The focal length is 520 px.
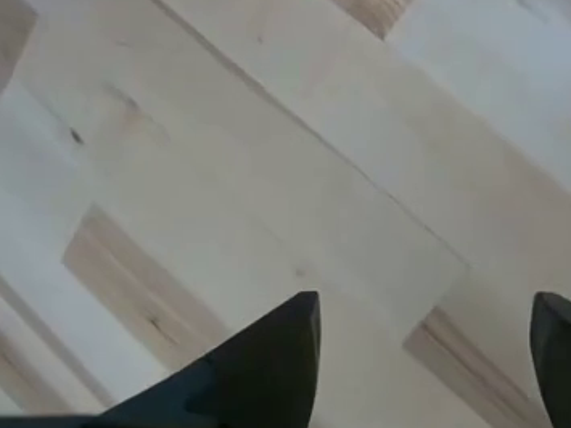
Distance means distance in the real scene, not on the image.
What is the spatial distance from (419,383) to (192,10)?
179mm

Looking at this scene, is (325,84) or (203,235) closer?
(325,84)

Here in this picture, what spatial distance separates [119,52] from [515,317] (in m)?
0.203

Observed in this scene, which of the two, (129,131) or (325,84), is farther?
(129,131)

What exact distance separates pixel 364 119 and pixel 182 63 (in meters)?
0.086

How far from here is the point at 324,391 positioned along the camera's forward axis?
8.49 inches

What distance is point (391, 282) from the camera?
198 millimetres

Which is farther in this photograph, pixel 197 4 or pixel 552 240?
pixel 197 4

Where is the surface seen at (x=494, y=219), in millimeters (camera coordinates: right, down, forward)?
(75, 2, 178)

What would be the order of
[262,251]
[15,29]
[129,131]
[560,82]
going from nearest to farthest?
1. [560,82]
2. [262,251]
3. [129,131]
4. [15,29]

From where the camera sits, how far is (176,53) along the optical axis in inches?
9.27

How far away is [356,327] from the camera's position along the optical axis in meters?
0.207

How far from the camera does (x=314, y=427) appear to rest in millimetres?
219

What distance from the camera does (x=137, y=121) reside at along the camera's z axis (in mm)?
248

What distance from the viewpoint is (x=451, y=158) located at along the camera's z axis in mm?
184

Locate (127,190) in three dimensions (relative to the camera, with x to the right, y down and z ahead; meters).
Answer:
(-0.070, -0.010, 0.255)

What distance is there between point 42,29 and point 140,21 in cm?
5.7

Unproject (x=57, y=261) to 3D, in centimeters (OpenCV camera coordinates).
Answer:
(-11.0, 2.4, 27.9)

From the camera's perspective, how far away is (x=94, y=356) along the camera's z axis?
0.274m

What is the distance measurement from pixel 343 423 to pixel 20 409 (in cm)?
18.7

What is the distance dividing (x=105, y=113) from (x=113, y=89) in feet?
0.039

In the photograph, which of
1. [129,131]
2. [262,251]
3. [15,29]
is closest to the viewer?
[262,251]

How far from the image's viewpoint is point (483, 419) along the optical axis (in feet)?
0.608
